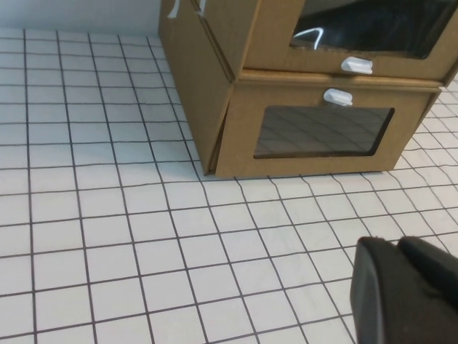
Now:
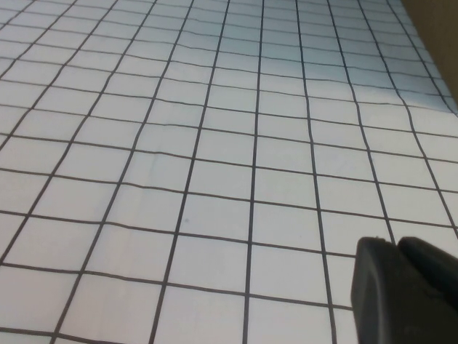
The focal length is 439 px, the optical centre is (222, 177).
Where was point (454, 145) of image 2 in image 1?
[199, 216]
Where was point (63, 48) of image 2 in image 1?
out of view
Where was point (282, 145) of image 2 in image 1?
[57, 258]
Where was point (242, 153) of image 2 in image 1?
[20, 280]
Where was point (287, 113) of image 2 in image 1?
[60, 217]
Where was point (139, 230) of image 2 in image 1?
out of view
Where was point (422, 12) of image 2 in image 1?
[176, 64]
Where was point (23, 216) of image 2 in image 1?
out of view
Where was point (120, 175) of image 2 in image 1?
out of view
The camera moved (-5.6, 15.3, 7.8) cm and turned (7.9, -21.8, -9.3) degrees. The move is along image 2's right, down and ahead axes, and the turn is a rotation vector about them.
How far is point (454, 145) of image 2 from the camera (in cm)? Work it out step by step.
Match in image 1: (199, 216)
Lens distortion: small
Corrected for the turn = (199, 216) rotated by (-7.9, 21.8, 9.3) degrees = (360, 292)
Shift in y = 292 - 145 = 147 px
Pixels from centre = 292 - 177 = 115 px
Depth = (focal length * move down - pixels from centre * move ahead) / shift = (439 * 15.3 - 115 * 7.8) / 147 = (6716.7 - 897) / 147 = 5819.7 / 147 = 39.6 cm
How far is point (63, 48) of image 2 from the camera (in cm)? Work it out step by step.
Match in image 1: out of view, so can't triangulate
Depth by eye ≈ 45.5 cm
